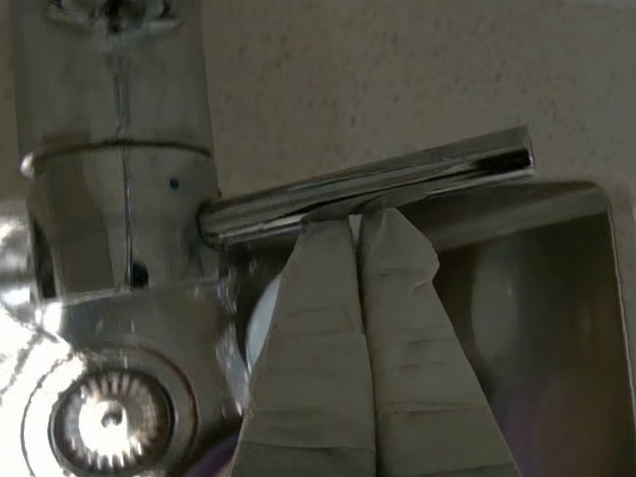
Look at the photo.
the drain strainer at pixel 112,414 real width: 8.0 centimetres.
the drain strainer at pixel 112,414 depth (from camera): 39.0 centimetres.
